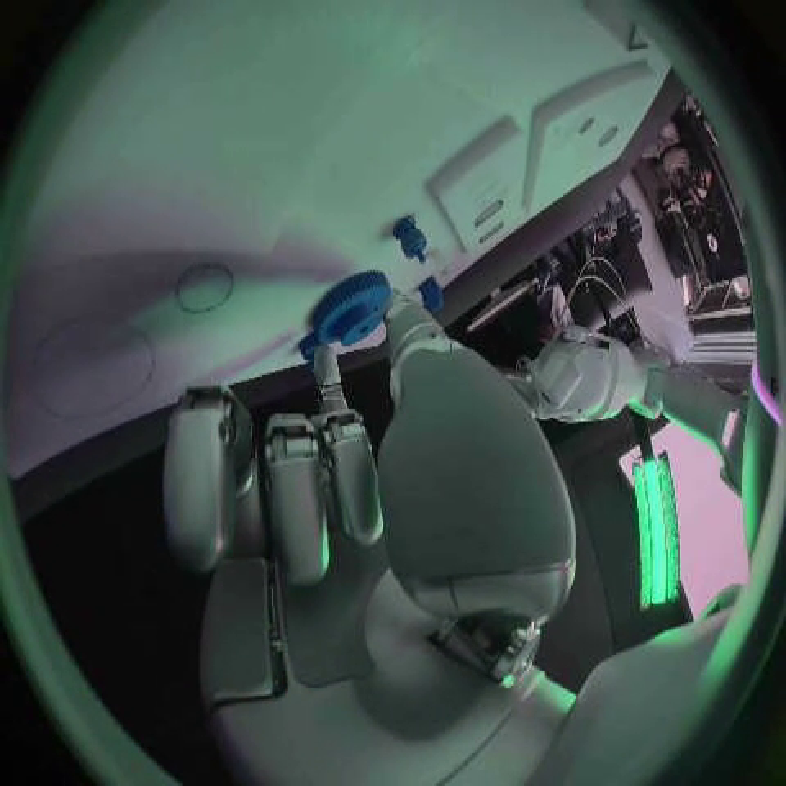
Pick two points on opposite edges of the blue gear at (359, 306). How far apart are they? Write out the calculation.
True size: about 5.4 cm
Edge pixels: (315, 328), (390, 291)
Size in pixels = sqrt((390 - 315)^2 + (328 - 291)^2) = 84 px
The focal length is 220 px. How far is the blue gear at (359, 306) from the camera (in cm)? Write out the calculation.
Distance = focal length * true size / size in pixels = 220 * 5.4 / 84 = 14.1 cm
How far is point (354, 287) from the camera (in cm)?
13.1
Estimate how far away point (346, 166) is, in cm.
6.1
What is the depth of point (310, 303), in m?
0.13
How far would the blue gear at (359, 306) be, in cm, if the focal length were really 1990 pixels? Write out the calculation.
Distance = focal length * true size / size in pixels = 1990 * 5.4 / 84 = 127.9 cm
